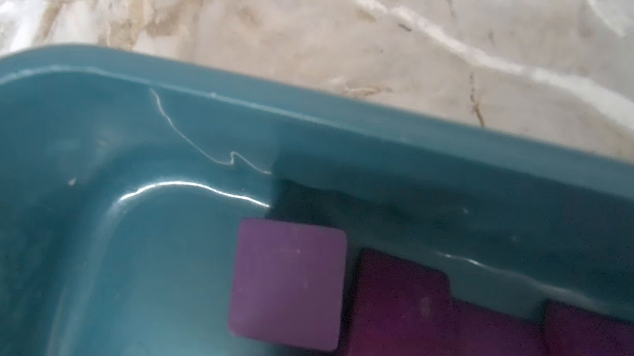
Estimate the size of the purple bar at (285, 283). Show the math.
True size ≈ 2.9 cm
Opposite edges: (233, 277), (342, 291)
Size in the image = √((342 - 233)² + (291 - 277)²) = 110 px
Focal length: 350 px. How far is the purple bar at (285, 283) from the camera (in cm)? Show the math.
Depth = focal length · true size / size in the image = 350 · 2.9 / 110 = 9.2 cm
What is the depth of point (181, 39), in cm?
14.1
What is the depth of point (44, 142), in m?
0.095
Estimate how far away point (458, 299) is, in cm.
11.3
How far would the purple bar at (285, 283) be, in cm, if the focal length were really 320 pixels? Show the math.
Depth = focal length · true size / size in the image = 320 · 2.9 / 110 = 8.4 cm
